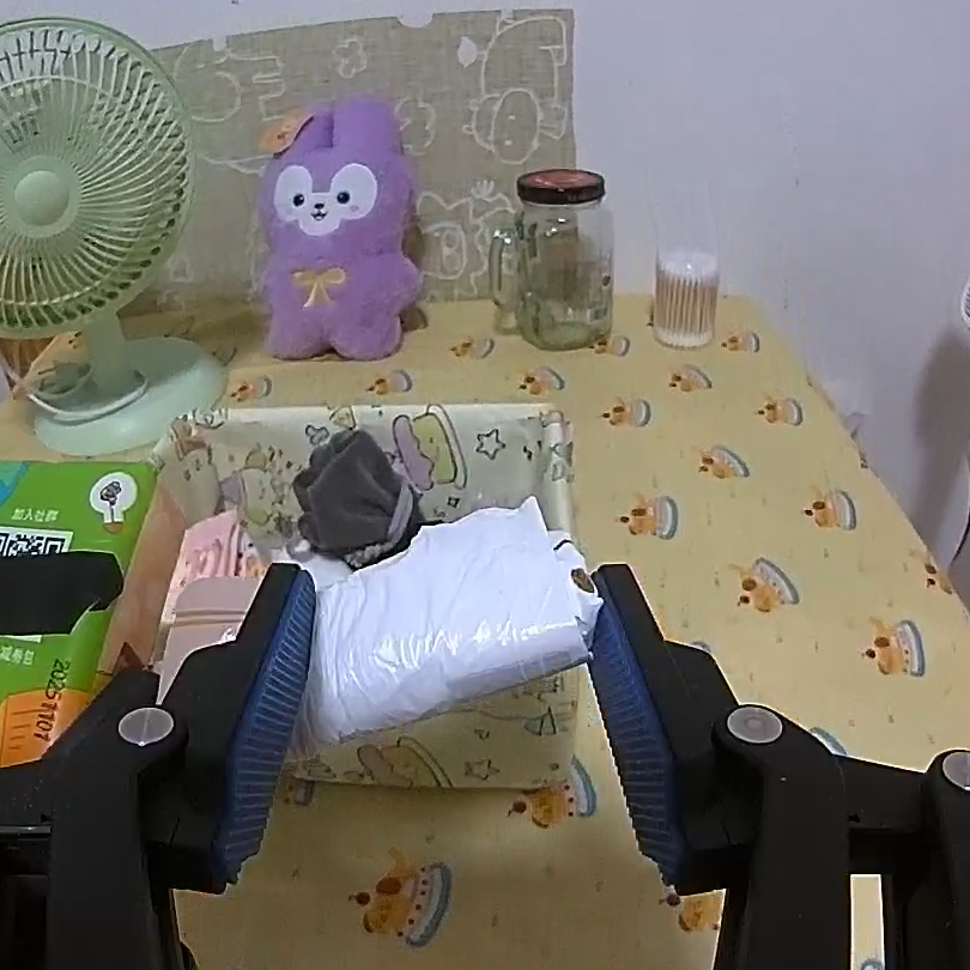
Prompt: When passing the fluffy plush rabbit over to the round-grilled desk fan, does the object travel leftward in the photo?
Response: Yes.

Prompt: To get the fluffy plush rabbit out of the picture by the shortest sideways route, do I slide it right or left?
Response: Left.

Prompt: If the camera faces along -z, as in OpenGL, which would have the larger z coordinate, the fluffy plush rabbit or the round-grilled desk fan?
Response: The round-grilled desk fan.

